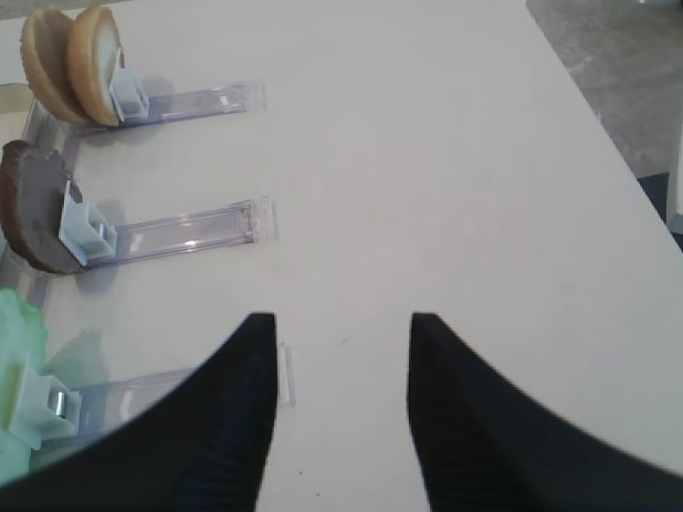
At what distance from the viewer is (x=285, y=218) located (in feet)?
1.285

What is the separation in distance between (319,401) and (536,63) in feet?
1.173

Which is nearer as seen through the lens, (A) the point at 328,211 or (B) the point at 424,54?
(A) the point at 328,211

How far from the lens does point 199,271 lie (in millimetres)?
368

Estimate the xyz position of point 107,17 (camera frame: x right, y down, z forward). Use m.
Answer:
(-0.178, -0.182, 0.409)

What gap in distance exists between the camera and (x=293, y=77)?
19.19 inches

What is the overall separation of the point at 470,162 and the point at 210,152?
20.7 cm

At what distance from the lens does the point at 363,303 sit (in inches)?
13.68

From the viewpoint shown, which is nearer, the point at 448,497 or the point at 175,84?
the point at 448,497

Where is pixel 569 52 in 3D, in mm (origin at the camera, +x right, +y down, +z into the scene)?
(697, -621, 1638)

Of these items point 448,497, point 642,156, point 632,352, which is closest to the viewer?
point 448,497

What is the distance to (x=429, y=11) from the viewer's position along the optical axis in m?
0.535

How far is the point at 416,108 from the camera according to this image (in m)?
0.453

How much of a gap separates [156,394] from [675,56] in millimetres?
1827

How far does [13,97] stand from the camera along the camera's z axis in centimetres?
46.3

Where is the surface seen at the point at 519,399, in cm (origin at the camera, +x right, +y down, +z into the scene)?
(2.7, 2.2, 8.4)

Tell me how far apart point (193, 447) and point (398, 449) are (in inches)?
9.77

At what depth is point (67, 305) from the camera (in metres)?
0.358

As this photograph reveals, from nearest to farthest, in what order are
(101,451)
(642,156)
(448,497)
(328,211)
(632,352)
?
(101,451) → (448,497) → (632,352) → (328,211) → (642,156)

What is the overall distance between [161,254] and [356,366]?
0.159 meters

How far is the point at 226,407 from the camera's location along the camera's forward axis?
79mm

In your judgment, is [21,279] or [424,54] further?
[424,54]

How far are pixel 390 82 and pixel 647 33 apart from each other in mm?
1594
